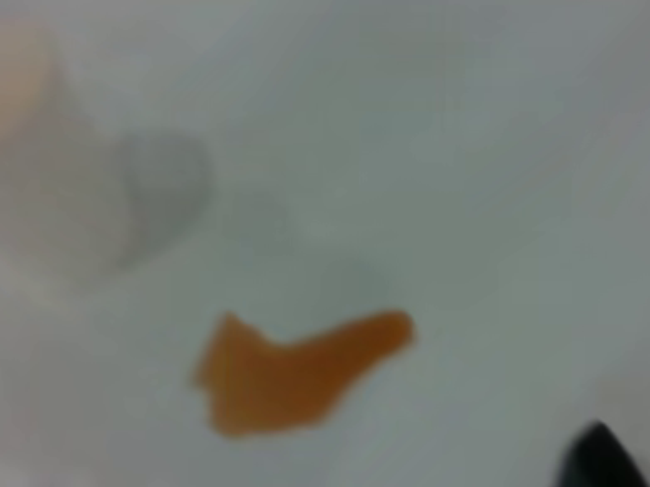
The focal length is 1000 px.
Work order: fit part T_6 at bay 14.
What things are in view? An irregular orange-brown shape, a pale blurry form with a grey shadow-like patch, and a dark tip in the corner, all against a pale grey background.
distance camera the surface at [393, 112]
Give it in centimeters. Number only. 38.6
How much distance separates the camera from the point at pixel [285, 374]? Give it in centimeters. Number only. 32.6
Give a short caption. Blurry orange-brown shape on pale grey
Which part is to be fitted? The part to be fitted is T_6.
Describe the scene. The photo is very blurry and shows a pale grey background with an irregular orange-brown shape in the lower part. A pale, indistinct form with a darker grey patch beside it is at the upper left. A dark pointed tip pokes in at the bottom right corner.
